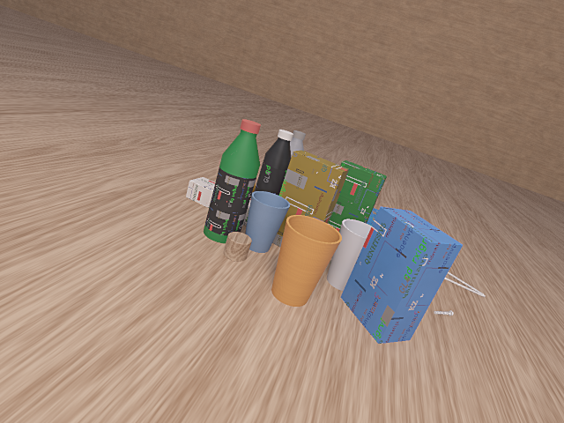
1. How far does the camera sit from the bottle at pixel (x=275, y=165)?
roughly 711 millimetres
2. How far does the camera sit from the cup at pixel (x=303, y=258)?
roughly 454 millimetres
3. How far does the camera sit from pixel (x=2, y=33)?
roughly 2010 millimetres
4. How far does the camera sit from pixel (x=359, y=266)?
roughly 517 millimetres
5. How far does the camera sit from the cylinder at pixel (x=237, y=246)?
roughly 542 millimetres
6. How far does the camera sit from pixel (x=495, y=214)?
roughly 1561 millimetres
